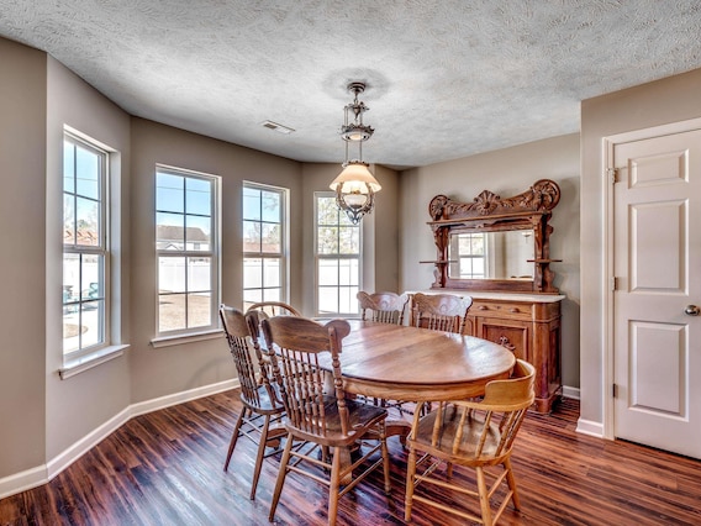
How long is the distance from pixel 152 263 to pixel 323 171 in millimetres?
2215

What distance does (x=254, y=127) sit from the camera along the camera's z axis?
3.42 m

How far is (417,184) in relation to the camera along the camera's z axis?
4.85 metres

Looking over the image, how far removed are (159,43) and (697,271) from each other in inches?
141

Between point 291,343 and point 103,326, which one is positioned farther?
point 103,326

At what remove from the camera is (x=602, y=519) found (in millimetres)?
1822

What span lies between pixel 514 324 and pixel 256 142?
307 centimetres

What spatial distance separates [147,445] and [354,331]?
1.68 metres

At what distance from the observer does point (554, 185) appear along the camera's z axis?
3565mm

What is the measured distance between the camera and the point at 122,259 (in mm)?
3054

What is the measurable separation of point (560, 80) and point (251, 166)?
9.64ft

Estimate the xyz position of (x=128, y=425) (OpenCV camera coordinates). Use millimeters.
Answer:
(-1780, 1304, 2990)

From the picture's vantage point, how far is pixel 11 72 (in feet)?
7.00

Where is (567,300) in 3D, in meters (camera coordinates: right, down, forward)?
(2.11, 0.37, 3.59)

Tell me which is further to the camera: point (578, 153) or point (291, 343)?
point (578, 153)

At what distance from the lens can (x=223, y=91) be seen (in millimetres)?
2715

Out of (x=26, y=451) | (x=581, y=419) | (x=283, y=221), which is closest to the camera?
(x=26, y=451)

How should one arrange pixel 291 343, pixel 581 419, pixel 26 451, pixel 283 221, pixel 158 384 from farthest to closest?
pixel 283 221, pixel 158 384, pixel 581 419, pixel 26 451, pixel 291 343

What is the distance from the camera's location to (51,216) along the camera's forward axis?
90.7 inches

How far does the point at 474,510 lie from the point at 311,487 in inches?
35.0

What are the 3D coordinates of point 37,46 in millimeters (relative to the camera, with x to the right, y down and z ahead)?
(-1826, -1264, 2179)

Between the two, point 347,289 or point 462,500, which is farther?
point 347,289

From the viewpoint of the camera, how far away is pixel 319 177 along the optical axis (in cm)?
455
